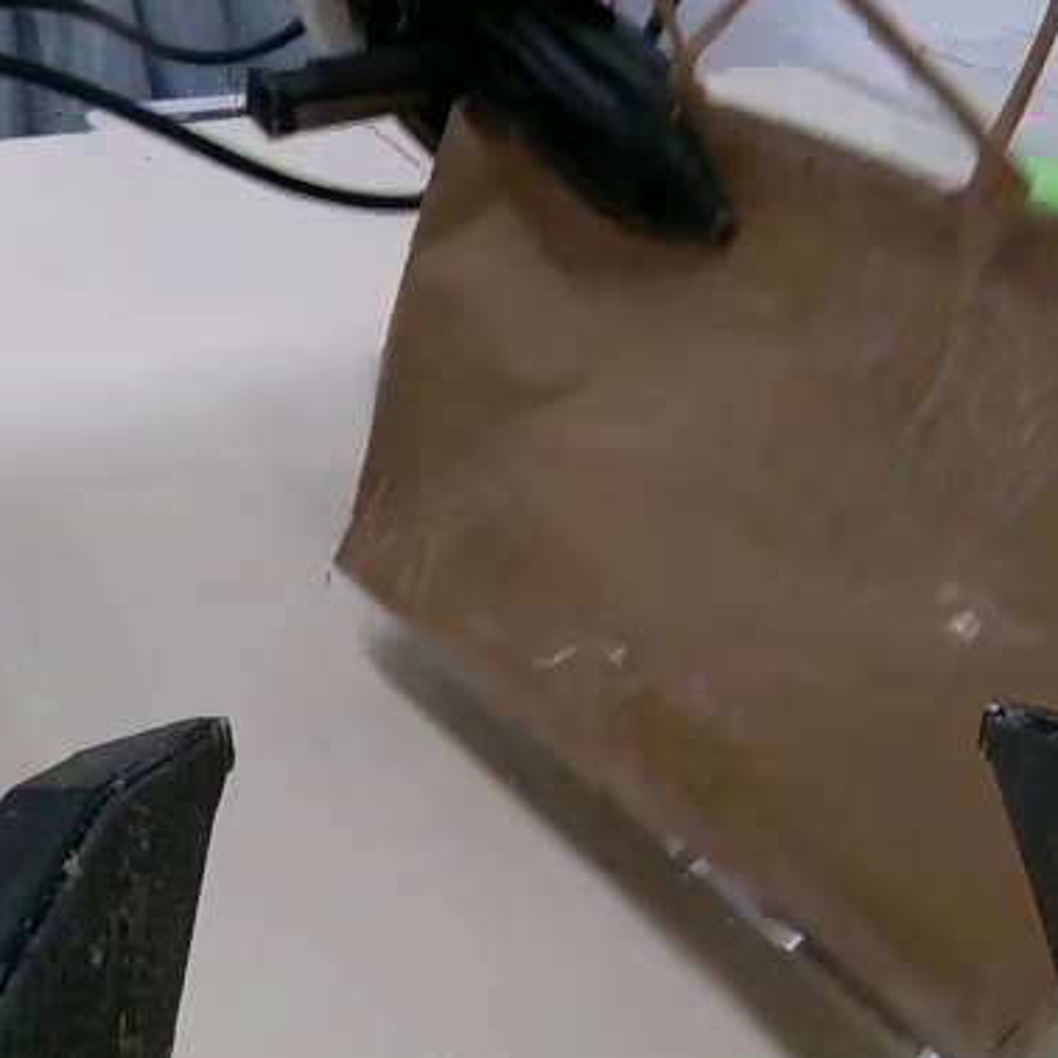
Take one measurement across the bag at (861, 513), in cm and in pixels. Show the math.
Real size ≈ 13.4 cm
Edges: (760, 905), (945, 195)
Apparent size = √((945 - 760)² + (905 - 195)²) = 734 px
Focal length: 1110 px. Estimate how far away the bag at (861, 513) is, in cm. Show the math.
Distance = focal length · real size / apparent size = 1110 · 13.4 / 734 = 20.3 cm
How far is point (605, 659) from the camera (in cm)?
23.8
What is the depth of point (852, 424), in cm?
21.0
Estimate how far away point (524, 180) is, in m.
0.241
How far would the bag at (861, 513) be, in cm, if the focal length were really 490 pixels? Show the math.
Distance = focal length · real size / apparent size = 490 · 13.4 / 734 = 8.9 cm
